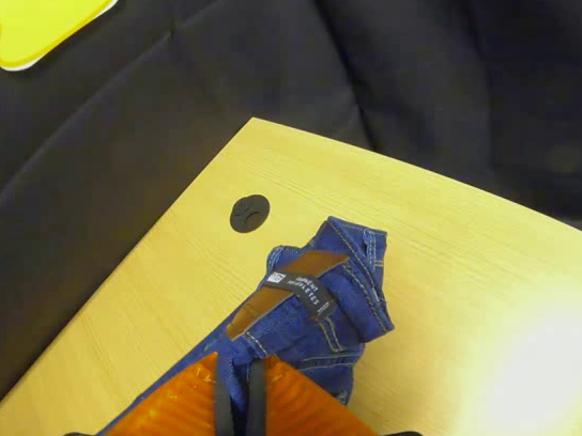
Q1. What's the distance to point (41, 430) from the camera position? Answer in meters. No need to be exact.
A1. 0.31 m

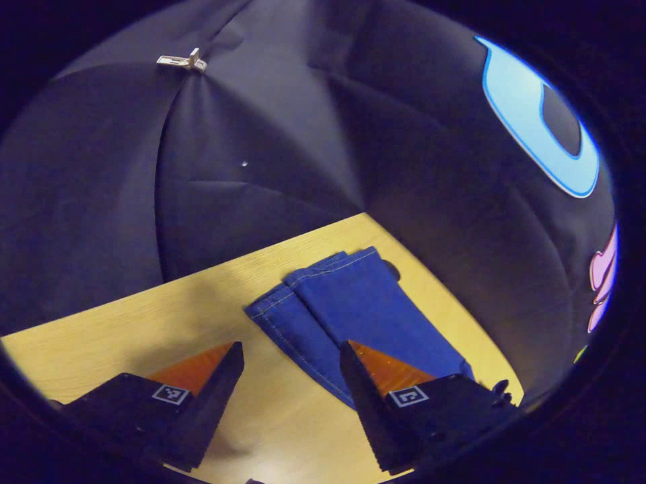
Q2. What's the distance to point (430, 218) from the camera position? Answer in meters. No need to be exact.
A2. 0.40 m

